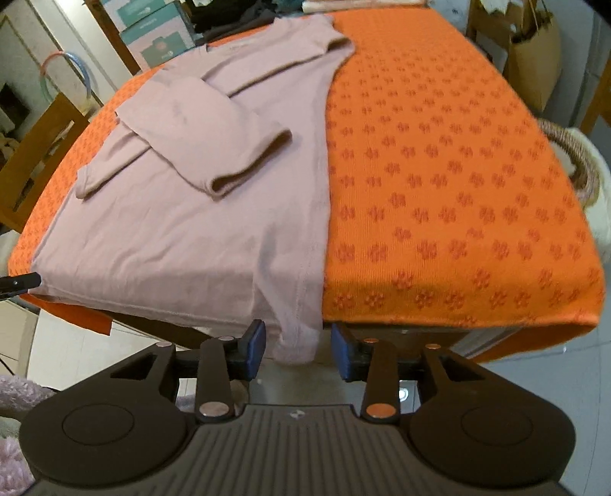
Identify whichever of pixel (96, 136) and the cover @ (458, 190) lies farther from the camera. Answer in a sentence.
Pixel (96, 136) is the more distant one.
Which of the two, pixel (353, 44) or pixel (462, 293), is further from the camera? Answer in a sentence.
It would be pixel (353, 44).
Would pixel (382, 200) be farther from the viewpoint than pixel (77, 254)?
no
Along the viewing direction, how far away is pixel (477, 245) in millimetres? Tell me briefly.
Around 143 mm.
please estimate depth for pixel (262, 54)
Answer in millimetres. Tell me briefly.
About 336 mm.
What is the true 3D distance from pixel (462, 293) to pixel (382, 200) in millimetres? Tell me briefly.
Somewhere around 77 mm.
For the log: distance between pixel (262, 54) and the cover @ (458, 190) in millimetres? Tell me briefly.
Best guess: 347 mm.
